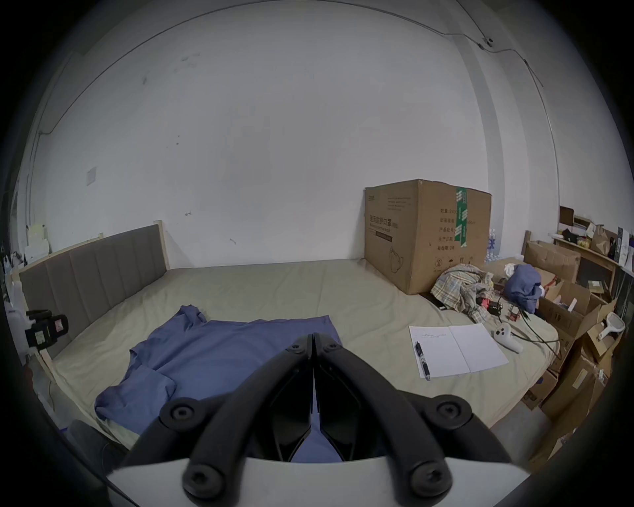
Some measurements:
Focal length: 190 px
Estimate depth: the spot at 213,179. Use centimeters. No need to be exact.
108 centimeters.
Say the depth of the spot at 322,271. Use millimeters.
1074 millimeters.
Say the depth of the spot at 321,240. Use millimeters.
1272 millimeters.
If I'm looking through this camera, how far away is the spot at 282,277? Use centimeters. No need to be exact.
99 centimeters.
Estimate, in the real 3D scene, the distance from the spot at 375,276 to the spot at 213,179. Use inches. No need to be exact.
47 inches.
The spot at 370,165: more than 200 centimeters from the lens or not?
No.
